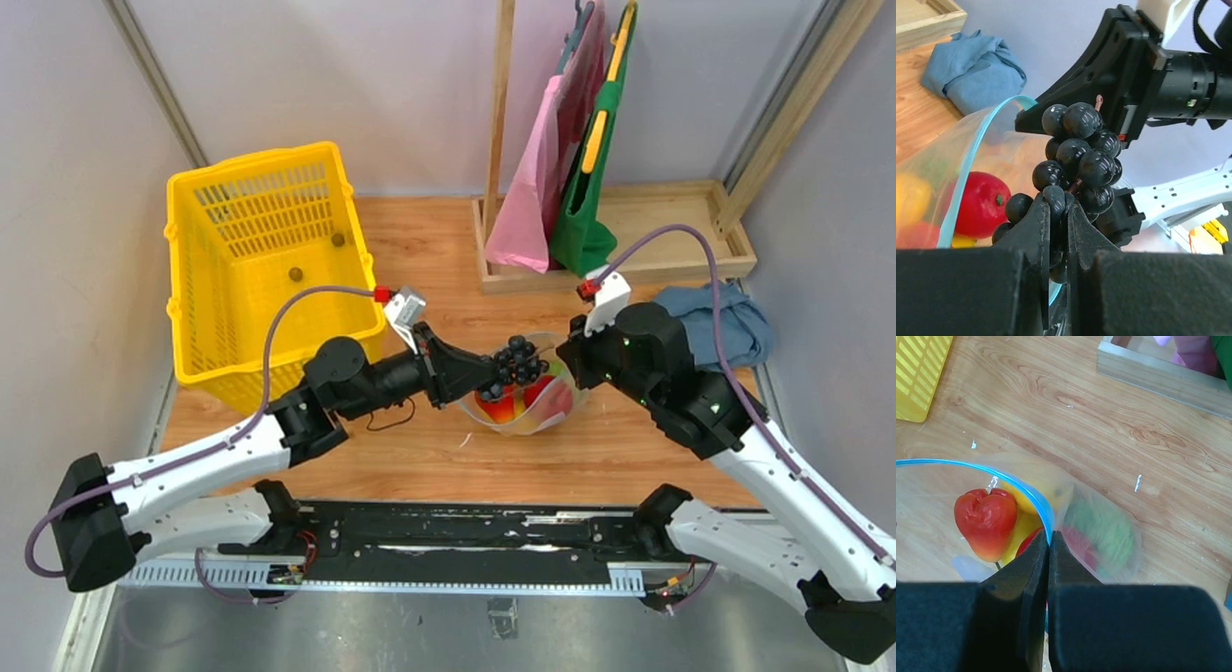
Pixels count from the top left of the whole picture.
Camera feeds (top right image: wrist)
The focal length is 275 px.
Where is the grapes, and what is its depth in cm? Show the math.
Position in the image: (1077, 157)
Opposite edges: (1064, 165), (1080, 139)
Size in the image = sqrt((1080 - 1064)**2 + (165 - 139)**2) = 31 px
Real size ~ 1.7 cm
Distance from the camera = focal length * real size / size in the image = 275 * 1.7 / 31 = 15.1 cm
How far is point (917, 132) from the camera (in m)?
0.455
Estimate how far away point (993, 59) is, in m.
0.581
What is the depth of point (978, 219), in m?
0.283
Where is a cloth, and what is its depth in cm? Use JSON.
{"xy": [976, 70], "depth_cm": 53.2}
